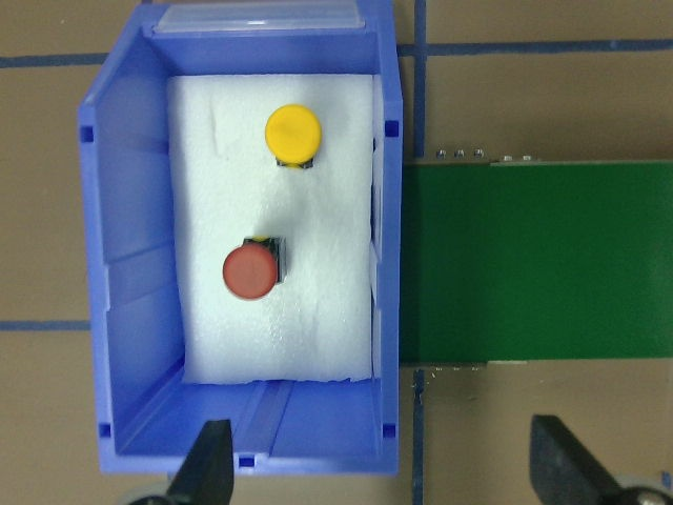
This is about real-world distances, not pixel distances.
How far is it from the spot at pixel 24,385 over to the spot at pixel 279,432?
Approximately 285 millimeters.
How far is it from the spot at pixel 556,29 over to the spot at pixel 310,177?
Approximately 246 millimeters.
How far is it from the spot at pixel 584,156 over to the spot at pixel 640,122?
Approximately 56 millimeters.
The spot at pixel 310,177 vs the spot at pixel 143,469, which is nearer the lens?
The spot at pixel 143,469 is nearer.
